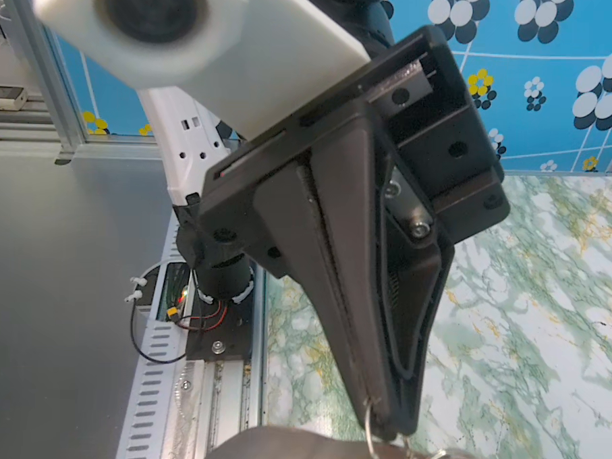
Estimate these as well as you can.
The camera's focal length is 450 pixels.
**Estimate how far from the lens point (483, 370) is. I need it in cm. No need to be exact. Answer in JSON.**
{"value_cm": 46}

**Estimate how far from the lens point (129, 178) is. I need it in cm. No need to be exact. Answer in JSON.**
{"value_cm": 70}

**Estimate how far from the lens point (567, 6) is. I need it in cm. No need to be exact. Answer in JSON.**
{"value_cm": 68}

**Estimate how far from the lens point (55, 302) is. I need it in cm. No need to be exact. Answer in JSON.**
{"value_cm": 57}

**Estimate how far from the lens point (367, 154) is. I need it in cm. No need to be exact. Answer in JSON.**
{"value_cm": 13}

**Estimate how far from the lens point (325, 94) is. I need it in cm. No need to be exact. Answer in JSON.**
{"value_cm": 15}

